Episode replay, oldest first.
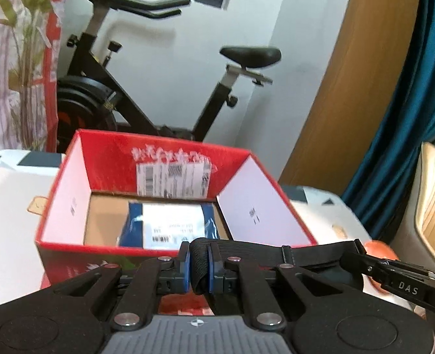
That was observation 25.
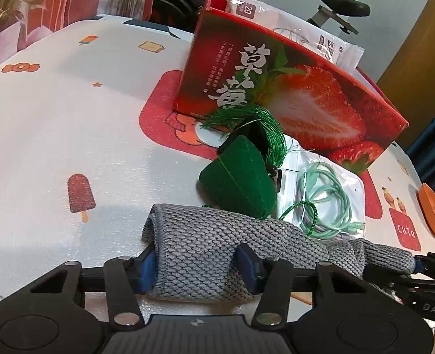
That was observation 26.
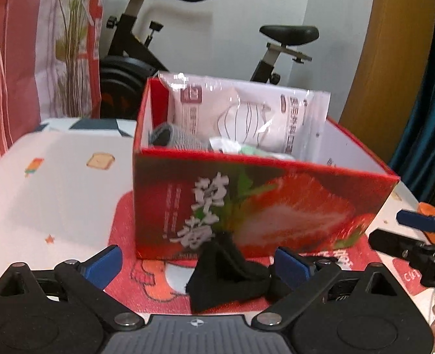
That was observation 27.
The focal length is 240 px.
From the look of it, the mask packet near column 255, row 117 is 367 millimeters from the camera.
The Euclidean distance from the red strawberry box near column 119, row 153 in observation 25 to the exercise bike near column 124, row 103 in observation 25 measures 626 millimeters.
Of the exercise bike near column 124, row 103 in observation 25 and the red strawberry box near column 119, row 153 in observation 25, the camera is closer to the red strawberry box.
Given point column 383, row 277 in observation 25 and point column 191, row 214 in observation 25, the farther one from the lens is point column 191, row 214 in observation 25.
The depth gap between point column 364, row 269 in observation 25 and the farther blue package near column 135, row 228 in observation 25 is 117 millimeters.
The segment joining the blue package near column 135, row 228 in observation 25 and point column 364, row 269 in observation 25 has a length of 298 millimeters.
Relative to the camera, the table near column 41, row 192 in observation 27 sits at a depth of 268 millimeters.
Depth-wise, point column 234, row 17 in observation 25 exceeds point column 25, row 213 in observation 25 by 726 millimeters.
